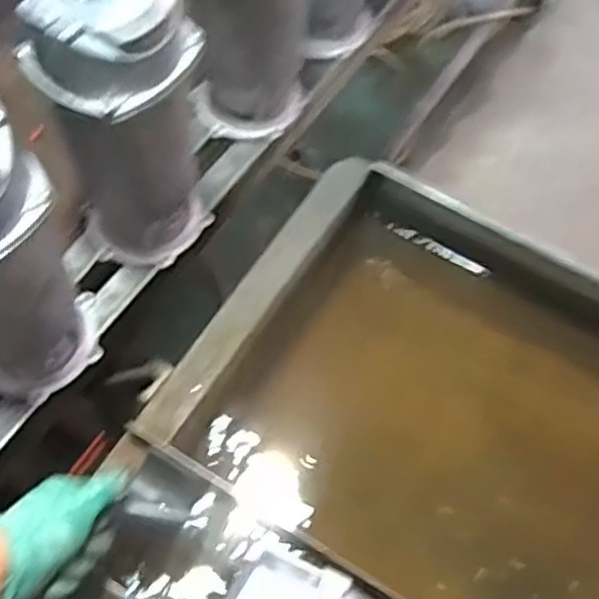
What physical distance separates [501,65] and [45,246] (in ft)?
6.516

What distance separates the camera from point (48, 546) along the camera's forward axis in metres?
0.524

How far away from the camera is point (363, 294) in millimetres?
911

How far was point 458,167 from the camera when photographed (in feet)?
6.473

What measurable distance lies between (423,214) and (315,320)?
18.3cm

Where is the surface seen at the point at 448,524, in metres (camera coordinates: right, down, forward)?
(0.175, 0.270, 0.855)

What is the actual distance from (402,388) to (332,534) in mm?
198

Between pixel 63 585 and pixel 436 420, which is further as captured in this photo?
pixel 436 420

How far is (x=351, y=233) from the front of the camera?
91.7cm

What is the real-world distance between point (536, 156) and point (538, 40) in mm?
528

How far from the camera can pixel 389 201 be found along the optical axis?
88.6 centimetres

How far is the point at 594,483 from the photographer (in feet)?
2.847

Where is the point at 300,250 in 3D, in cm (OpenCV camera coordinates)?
(-0.1, -5.4, 82.3)

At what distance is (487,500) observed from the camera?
86.2 centimetres

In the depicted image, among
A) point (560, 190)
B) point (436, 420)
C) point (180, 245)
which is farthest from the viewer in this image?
point (560, 190)

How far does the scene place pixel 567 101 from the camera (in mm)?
2180

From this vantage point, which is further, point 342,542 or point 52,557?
point 342,542

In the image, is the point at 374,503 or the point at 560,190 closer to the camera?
the point at 374,503

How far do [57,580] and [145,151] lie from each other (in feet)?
1.224

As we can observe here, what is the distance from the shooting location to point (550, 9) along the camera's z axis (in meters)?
2.439

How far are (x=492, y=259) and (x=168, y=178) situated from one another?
0.409m

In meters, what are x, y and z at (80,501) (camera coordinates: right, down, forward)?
(-0.175, 0.161, 0.553)

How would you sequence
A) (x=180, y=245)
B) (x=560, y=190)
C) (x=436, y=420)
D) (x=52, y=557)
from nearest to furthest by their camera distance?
(x=52, y=557) < (x=180, y=245) < (x=436, y=420) < (x=560, y=190)
